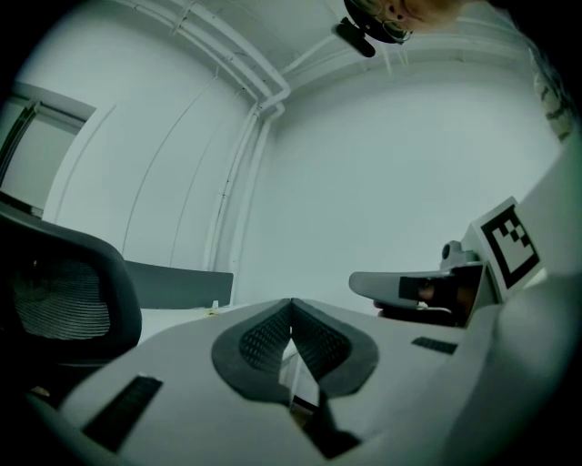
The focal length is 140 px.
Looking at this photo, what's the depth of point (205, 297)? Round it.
0.74 metres.
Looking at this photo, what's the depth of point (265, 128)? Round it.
1.30 metres.
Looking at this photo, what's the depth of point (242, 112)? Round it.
1.09 metres.
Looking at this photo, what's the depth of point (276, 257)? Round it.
1.07 metres.
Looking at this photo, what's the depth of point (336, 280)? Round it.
0.78 metres.
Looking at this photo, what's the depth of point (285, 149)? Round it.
1.36 metres.
